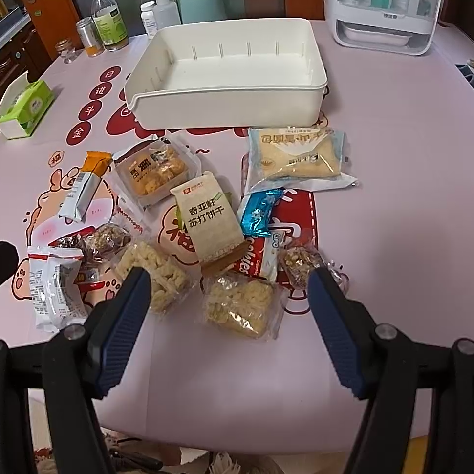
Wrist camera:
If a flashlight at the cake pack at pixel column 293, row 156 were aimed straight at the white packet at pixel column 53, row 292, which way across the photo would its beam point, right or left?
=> Left
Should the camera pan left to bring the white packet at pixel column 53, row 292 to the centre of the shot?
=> Yes
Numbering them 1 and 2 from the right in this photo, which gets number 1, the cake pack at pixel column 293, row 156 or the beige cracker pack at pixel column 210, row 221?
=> The cake pack
